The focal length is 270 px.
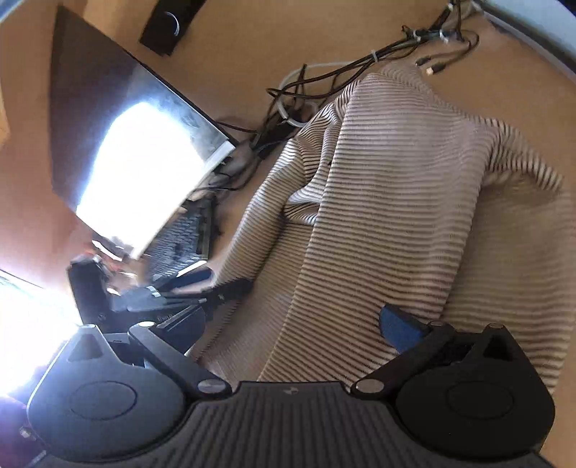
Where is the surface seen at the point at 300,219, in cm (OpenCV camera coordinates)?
(0.8, -2.9, 25.8)

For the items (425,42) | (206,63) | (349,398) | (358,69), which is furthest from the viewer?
(206,63)

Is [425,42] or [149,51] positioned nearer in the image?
[425,42]

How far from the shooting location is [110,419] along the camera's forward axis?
0.038 metres

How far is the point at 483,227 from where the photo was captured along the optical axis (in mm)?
120

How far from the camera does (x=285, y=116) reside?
1.179ft

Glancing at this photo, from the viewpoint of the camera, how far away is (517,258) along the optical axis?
100 millimetres

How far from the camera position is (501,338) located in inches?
2.72

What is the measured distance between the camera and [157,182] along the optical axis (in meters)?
0.406

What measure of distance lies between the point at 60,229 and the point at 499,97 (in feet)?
5.282

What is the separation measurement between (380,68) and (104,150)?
1.524 ft

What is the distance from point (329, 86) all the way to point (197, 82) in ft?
0.858

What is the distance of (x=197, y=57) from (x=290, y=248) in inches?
15.92

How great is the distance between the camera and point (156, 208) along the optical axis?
1.528ft

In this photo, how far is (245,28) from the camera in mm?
317

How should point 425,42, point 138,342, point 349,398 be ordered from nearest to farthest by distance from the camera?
point 349,398
point 138,342
point 425,42

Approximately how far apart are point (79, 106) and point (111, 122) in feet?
0.264

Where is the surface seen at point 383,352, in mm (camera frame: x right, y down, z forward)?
(45, 50, 120)

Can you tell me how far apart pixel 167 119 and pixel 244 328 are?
0.276 meters

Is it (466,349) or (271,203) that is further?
(271,203)

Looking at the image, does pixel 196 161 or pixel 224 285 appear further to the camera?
pixel 196 161

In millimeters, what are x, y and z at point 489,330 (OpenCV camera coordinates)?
(72, 29, 76)

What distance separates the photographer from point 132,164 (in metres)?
0.387
